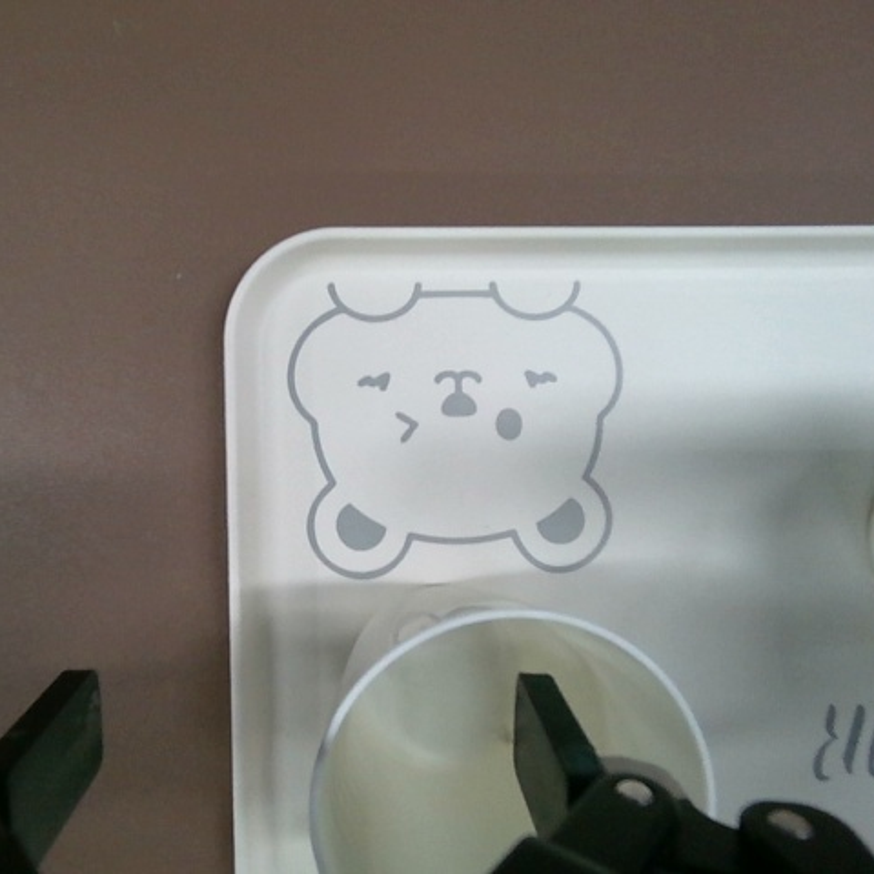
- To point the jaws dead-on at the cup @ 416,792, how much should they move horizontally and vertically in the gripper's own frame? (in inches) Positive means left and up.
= (-1.1, -1.7)
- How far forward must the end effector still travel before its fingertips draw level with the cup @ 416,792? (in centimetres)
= 3.6
